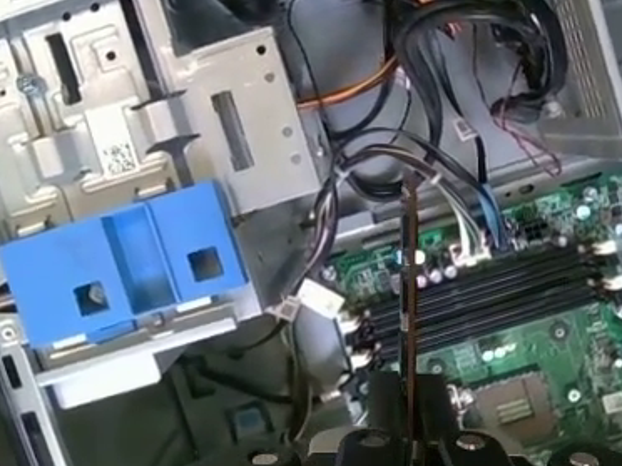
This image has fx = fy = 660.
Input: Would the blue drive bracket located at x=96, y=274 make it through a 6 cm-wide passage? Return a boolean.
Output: true
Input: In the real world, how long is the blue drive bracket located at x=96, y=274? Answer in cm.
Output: 8.2
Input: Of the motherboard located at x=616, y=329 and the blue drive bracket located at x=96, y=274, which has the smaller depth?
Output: blue drive bracket
